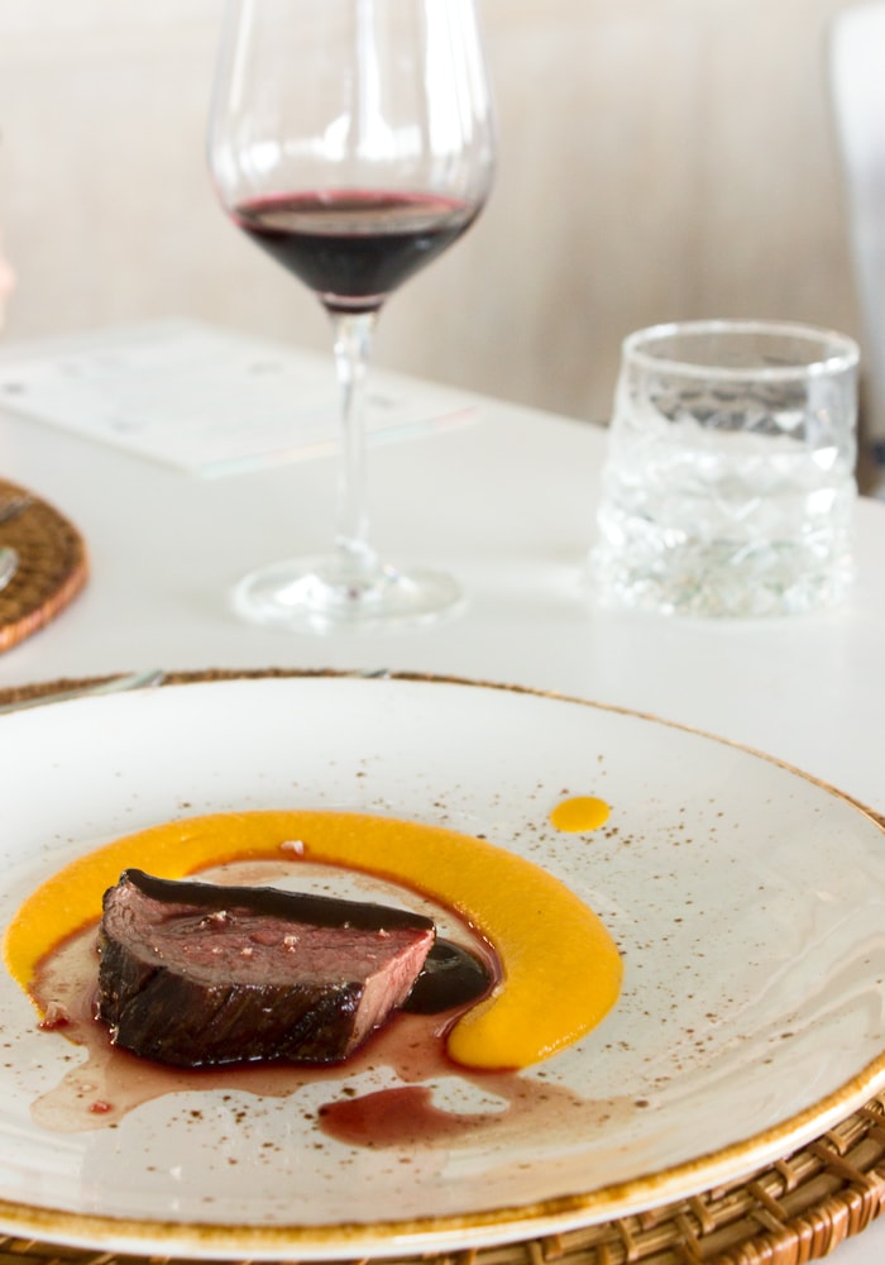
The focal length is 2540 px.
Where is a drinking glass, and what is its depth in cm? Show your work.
Pixel: (730, 469)
Edge pixels: (692, 614), (768, 323)
Apparent size = √((768 - 692)² + (614 - 323)²) = 301 px
Physical size ≈ 10.1 cm
Depth = focal length · physical size / apparent size = 2540 · 10.1 / 301 = 85.2 cm
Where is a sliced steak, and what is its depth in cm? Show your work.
Pixel: (249, 970)
Edge pixels: (100, 970), (419, 970)
Apparent size = 419 - 100 = 319 px
Physical size ≈ 7.3 cm
Depth = focal length · physical size / apparent size = 2540 · 7.3 / 319 = 58.1 cm
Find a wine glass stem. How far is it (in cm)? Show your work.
Pixel: (352, 442)
Edge pixels: (352, 313), (354, 578)
Apparent size = √((354 - 352)² + (578 - 313)²) = 265 px
Physical size ≈ 9.0 cm
Depth = focal length · physical size / apparent size = 2540 · 9.0 / 265 = 86.3 cm
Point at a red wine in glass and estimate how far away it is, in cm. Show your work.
Pixel: (353, 238)
Edge pixels: (237, 225), (469, 225)
Apparent size = 469 - 237 = 232 px
Physical size ≈ 7.6 cm
Depth = focal length · physical size / apparent size = 2540 · 7.6 / 232 = 83.2 cm
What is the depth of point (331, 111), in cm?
81.9
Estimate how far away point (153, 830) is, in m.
0.663
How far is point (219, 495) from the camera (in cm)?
100.0
